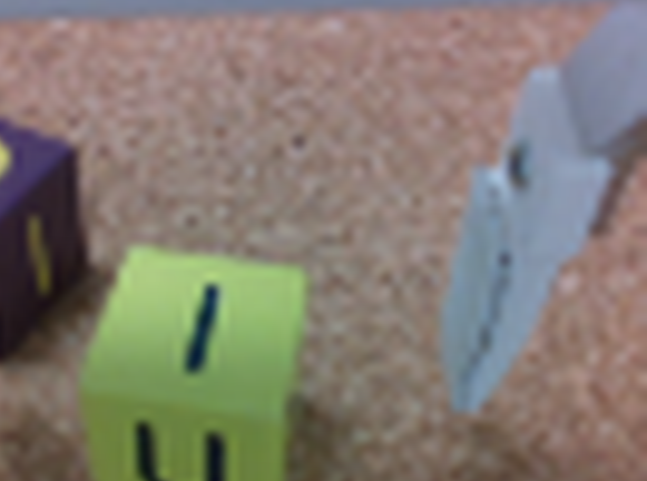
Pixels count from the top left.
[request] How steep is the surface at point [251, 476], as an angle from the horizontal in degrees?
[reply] 90
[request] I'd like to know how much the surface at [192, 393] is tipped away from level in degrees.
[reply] 7
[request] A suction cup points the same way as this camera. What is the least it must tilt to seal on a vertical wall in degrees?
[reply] 42
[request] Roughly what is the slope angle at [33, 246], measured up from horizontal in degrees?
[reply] 89
